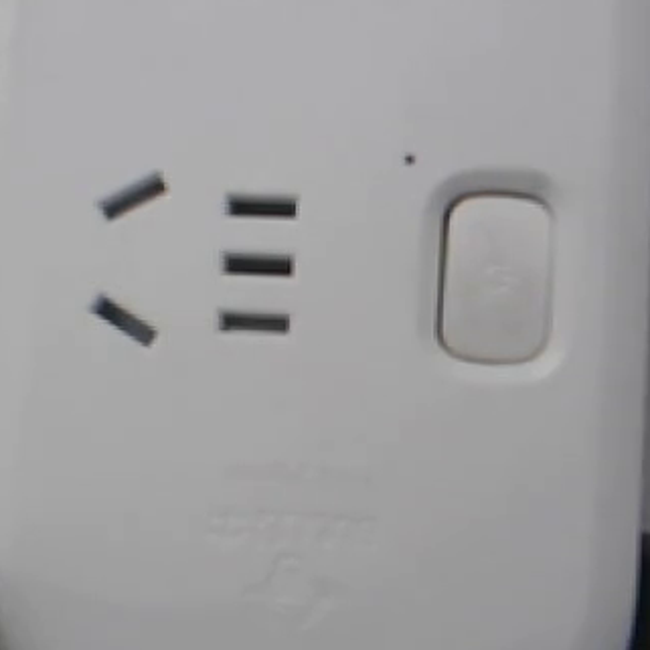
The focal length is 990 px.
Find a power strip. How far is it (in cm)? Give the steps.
Position in the image: (312, 503)
Opposite edges: (6, 326), (645, 355)
Span in pixels = √((645 - 6)² + (355 - 326)²) = 640 px
Actual span ≈ 6.8 cm
Depth = focal length × actual span / span in pixels = 990 × 6.8 / 640 = 10.5 cm
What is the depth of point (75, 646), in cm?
10.3
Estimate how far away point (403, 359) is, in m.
0.102
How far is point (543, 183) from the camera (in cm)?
10.3
